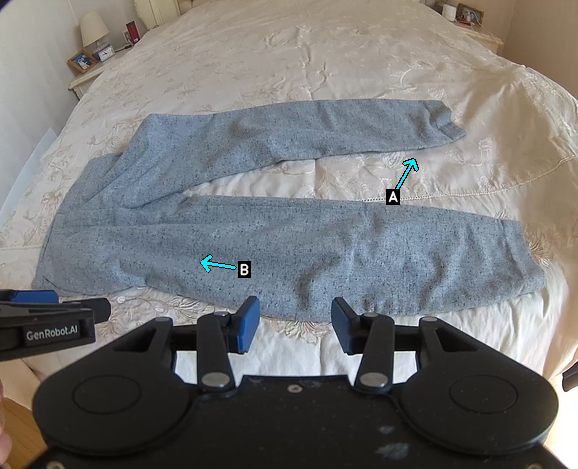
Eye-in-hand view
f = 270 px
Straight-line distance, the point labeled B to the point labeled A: 14.8 inches.
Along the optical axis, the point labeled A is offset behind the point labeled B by 3.9 inches.
